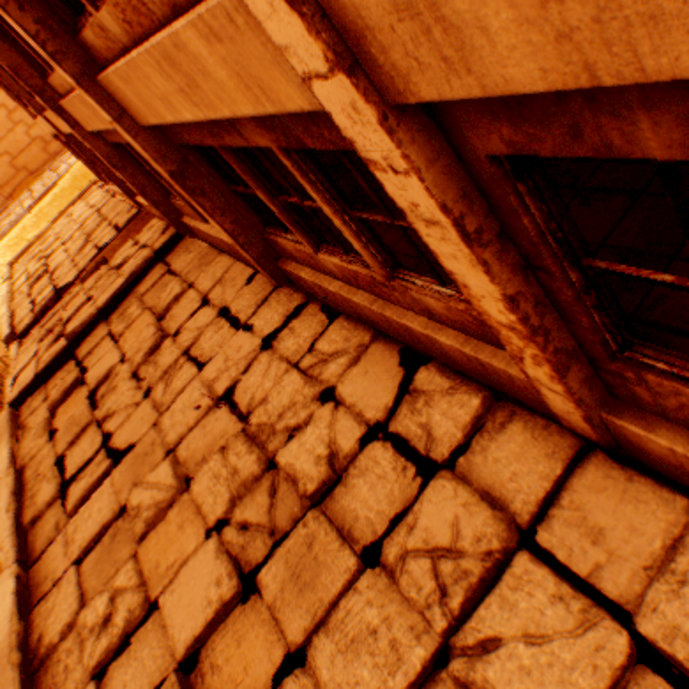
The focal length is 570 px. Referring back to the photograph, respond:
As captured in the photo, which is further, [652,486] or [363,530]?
[363,530]

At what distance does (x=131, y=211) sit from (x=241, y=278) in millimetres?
9521

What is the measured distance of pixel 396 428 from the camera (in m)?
5.09

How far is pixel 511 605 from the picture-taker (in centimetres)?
364

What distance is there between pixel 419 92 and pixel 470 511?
300 cm

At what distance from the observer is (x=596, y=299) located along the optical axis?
288cm

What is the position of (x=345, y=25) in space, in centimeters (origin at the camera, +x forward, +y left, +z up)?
(196, 0, 117)

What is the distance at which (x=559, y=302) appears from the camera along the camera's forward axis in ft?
9.88

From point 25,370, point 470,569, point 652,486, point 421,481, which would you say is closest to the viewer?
point 652,486

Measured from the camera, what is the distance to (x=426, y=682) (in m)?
3.74

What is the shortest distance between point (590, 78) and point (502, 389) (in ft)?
11.7

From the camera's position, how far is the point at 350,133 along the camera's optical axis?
2.51 meters

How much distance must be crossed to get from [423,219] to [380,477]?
8.84ft

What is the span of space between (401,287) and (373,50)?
2928mm

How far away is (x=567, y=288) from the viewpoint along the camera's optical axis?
2.85 metres

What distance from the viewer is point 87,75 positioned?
581cm

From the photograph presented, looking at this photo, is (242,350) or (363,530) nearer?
(363,530)

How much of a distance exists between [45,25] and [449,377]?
540 cm

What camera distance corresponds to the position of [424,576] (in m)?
4.03

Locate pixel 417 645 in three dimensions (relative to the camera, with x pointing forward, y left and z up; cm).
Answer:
(384, -46, -189)

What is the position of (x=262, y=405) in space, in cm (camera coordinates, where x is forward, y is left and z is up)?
(641, 93, -65)

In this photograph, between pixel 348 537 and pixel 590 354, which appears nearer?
pixel 590 354

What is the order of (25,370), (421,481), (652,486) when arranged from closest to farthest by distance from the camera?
1. (652,486)
2. (421,481)
3. (25,370)
